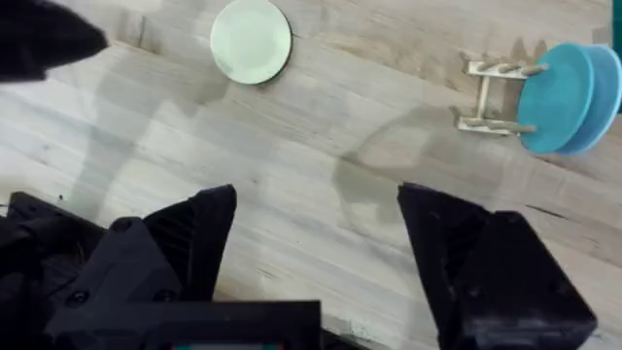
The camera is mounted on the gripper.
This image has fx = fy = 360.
> From where the camera is, is the spot at (426, 146) the more distant one compared to the spot at (150, 155)? (yes/no)
No
> Find the distance between the spot at (293, 80) and the camera. A rough figure will do.
488 mm
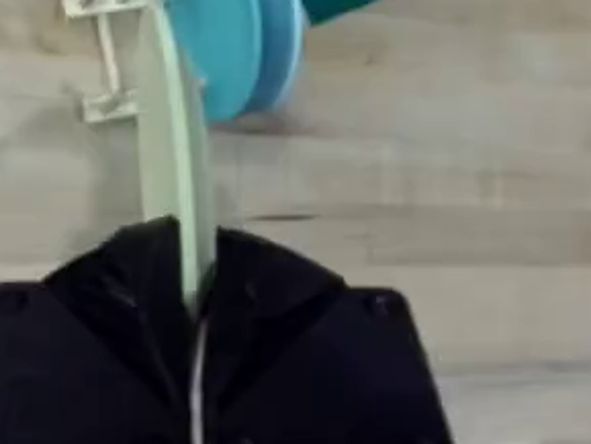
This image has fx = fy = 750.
> From where the camera is, is the spot at (291, 56) the more distant one compared to the spot at (405, 29)? (yes/no)
No
> Find the distance between the spot at (422, 166) and the camera. A rough figure will do.
581 mm
